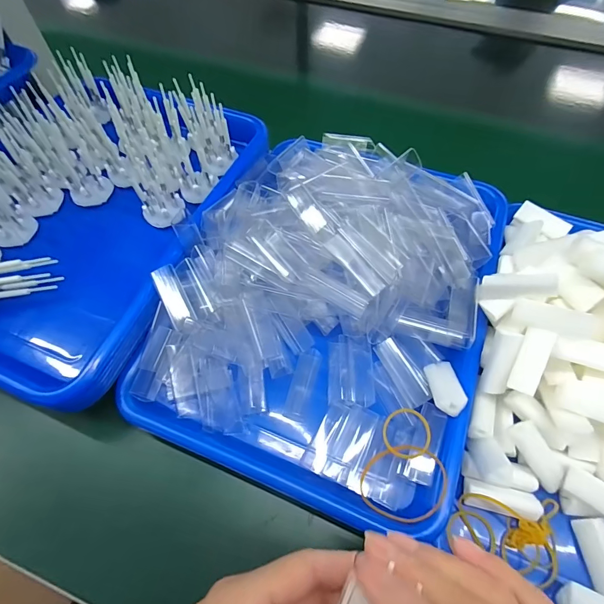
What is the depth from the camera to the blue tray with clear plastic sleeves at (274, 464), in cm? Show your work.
Opposite edges: (118, 379), (478, 379)
True size across the line of sight ≈ 30.0 cm
Size in the image = 478 − 118 = 360 px
Focal length ≈ 370 px
Distance from the camera = focal length × true size / size in the image = 370 × 30.0 / 360 = 30.8 cm
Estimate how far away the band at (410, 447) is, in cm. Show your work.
Opposite edges: (407, 408), (407, 460)
True size across the line of sight ≈ 3.6 cm
Size in the image = 460 − 408 = 52 px
Distance from the camera = focal length × true size / size in the image = 370 × 3.6 / 52 = 25.6 cm
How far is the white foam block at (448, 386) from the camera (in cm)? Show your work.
Opposite edges: (431, 363), (457, 416)
True size across the line of sight ≈ 4.3 cm
Size in the image = √((457 − 431)² + (416 − 363)²) = 59 px
Distance from the camera = focal length × true size / size in the image = 370 × 4.3 / 59 = 27.0 cm
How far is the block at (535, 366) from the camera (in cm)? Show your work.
Opposite edges: (543, 330), (519, 392)
True size across the line of sight ≈ 4.6 cm
Size in the image = √((543 − 519)² + (392 − 330)²) = 66 px
Distance from the camera = focal length × true size / size in the image = 370 × 4.6 / 66 = 25.8 cm
